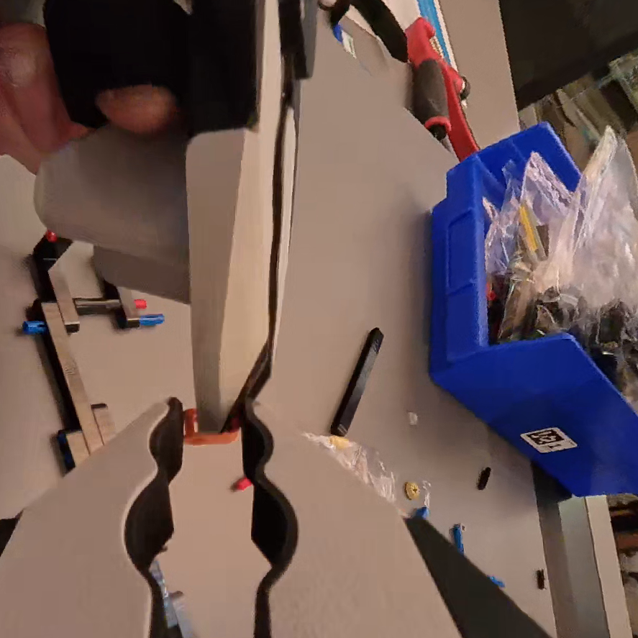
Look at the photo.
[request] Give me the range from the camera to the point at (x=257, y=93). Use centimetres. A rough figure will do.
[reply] Close to 13 cm.
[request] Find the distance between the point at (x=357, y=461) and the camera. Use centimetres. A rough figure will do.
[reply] Around 36 cm.
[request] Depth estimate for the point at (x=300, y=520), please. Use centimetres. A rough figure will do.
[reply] 9 cm.
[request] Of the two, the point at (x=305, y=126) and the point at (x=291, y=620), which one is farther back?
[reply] The point at (x=305, y=126) is further.
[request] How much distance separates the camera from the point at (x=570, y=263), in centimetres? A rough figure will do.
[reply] The depth is 49 cm.
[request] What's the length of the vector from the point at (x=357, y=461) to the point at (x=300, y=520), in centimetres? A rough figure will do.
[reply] Just about 27 cm.
